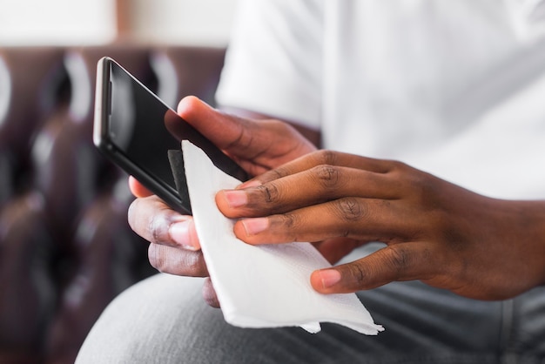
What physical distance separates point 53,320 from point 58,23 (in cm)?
57

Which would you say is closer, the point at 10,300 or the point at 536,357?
the point at 536,357

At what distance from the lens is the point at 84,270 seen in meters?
0.76

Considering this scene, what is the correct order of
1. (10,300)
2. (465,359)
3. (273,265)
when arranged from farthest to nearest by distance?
(10,300)
(465,359)
(273,265)

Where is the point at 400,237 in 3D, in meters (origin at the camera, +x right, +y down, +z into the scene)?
(0.09, 0.04, 0.37)

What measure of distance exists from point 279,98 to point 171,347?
35 centimetres

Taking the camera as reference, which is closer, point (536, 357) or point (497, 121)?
point (536, 357)

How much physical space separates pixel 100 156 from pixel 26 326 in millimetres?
261

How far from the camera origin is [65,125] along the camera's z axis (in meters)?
0.76

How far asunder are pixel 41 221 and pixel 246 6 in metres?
0.42

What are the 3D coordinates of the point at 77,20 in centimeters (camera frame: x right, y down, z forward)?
(-37, -31, 102)

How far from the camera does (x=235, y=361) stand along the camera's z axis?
0.43 meters

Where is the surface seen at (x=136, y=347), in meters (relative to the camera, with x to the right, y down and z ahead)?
(-0.11, 0.13, 0.41)

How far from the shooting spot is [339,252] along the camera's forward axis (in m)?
0.49

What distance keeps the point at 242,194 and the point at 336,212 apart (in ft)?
0.21

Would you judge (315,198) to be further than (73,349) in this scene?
No

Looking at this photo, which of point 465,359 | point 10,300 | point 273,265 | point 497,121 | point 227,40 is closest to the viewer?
point 273,265

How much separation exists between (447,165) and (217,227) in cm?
38

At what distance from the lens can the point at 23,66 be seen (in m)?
0.77

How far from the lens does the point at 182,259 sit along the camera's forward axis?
36cm

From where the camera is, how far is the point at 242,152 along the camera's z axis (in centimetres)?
47

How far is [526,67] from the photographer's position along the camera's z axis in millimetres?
591

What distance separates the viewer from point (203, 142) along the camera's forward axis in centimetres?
41
